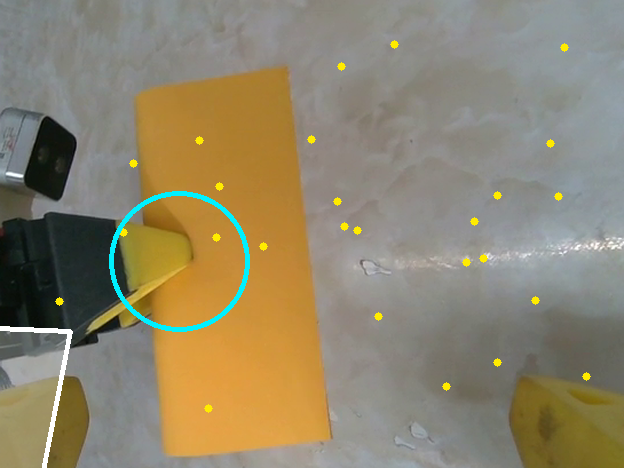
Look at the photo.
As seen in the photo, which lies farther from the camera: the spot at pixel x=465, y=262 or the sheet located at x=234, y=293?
For the spot at pixel x=465, y=262 versus the sheet located at x=234, y=293, the deeper object is the sheet located at x=234, y=293.

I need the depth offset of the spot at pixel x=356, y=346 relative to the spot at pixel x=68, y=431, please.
The spot at pixel x=356, y=346 is more remote from the camera than the spot at pixel x=68, y=431 by 12.9 centimetres.

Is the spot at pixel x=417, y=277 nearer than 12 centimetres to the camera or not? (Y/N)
N

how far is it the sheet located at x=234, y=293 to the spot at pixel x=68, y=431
The spot at pixel x=68, y=431 lies at a distance from the sheet located at x=234, y=293 of about 14.9 centimetres.

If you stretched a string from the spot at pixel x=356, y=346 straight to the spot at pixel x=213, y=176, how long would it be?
In the real scene, the spot at pixel x=356, y=346 and the spot at pixel x=213, y=176 are separated by 11.5 centimetres, point to point.

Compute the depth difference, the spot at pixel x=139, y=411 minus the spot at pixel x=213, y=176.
Behind the spot at pixel x=213, y=176, at a greater camera distance, sits the spot at pixel x=139, y=411, by 11.6 centimetres.

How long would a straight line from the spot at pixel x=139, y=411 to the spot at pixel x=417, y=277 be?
distance from the spot at pixel x=139, y=411 to the spot at pixel x=417, y=277 is roughly 27.7 centimetres

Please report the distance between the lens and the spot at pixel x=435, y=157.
The range from the camera to the spot at pixel x=435, y=157 is 18.7 centimetres.

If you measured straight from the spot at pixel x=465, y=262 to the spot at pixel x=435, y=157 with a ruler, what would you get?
distance from the spot at pixel x=465, y=262 to the spot at pixel x=435, y=157 is roughly 4.5 centimetres

